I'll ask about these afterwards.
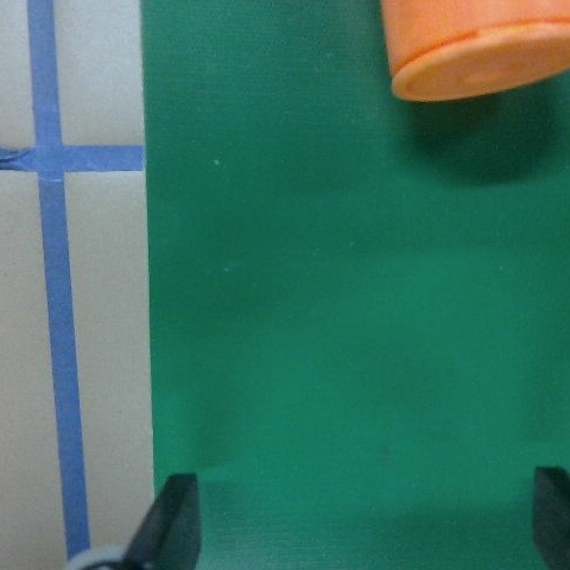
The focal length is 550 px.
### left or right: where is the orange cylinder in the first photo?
right

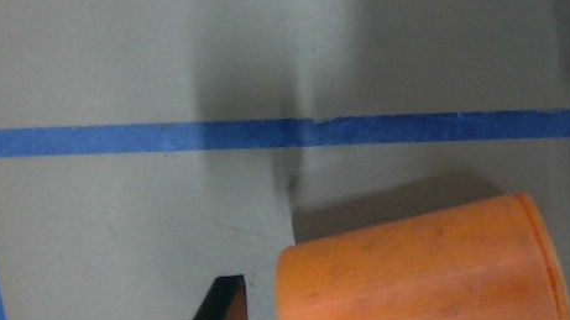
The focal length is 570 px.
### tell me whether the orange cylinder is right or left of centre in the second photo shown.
right

